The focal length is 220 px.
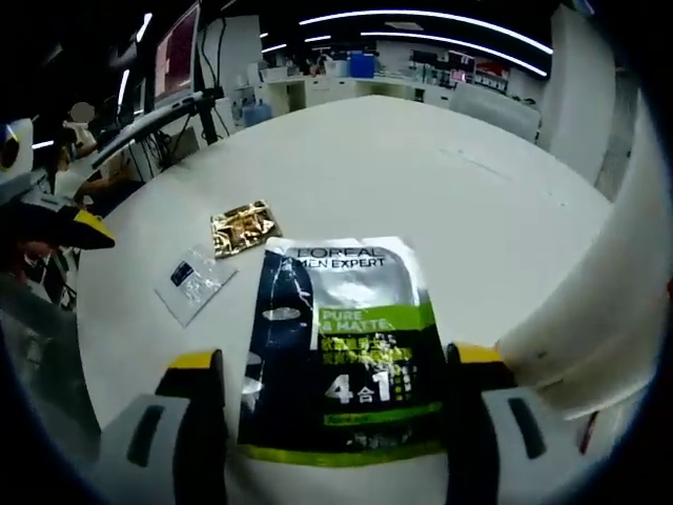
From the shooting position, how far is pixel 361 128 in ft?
1.297

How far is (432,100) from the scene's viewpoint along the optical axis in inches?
61.48

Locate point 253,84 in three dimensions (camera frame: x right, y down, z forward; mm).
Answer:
(-1309, -2705, 2633)

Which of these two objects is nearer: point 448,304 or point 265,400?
point 265,400

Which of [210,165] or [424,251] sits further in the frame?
[210,165]

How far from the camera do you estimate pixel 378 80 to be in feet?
6.153

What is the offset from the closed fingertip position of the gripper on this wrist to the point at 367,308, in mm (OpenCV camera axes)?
(9, -20, 6)

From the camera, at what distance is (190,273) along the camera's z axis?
161 mm

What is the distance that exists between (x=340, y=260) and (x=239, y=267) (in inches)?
3.17

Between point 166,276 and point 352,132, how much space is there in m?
0.386

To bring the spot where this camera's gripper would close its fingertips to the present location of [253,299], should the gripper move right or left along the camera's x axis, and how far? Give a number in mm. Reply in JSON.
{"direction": "left", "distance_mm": 68}

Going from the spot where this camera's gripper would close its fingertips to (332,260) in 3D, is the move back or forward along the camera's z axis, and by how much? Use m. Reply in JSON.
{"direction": "forward", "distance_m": 0.036}

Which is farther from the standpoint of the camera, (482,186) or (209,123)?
(209,123)

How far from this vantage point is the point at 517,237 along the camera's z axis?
177 millimetres

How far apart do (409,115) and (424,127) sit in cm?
13.8

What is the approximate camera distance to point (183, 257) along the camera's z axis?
6.84 inches

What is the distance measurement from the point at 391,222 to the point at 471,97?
3.399 feet

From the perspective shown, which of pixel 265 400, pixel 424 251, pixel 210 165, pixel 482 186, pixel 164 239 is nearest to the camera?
pixel 265 400

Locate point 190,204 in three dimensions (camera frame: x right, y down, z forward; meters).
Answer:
(-0.186, -0.061, 0.237)

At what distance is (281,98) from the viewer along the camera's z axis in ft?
9.463

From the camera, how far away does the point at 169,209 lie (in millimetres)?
235

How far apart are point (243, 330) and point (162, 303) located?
8.6 cm

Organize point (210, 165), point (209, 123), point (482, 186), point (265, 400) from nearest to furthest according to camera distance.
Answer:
point (265, 400), point (482, 186), point (210, 165), point (209, 123)

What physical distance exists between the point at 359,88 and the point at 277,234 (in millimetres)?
2552

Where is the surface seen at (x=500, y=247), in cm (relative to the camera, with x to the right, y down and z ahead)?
(15.8, -0.4, 16.8)

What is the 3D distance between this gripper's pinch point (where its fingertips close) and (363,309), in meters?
0.021

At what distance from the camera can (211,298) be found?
0.145m
